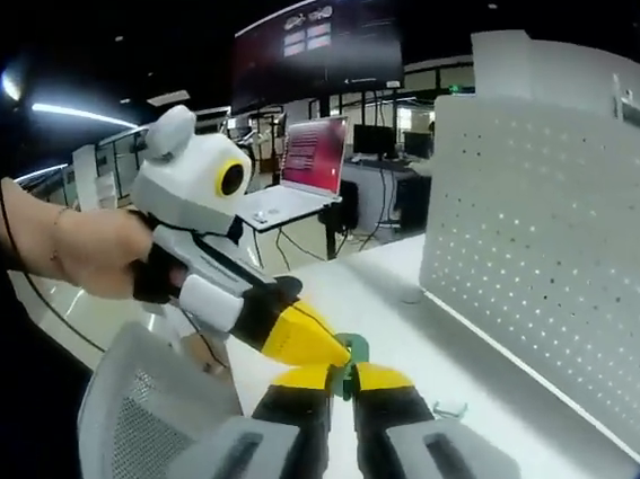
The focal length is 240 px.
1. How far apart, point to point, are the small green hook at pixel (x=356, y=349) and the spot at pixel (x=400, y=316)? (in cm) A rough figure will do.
29 centimetres
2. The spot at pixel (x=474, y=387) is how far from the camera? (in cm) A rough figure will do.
23 centimetres
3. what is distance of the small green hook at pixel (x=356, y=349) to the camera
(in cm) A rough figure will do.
13 centimetres
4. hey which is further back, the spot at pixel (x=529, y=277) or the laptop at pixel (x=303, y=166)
The laptop at pixel (x=303, y=166)
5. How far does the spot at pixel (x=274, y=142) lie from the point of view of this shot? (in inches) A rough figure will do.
168 inches
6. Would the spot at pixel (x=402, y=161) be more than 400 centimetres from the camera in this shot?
No
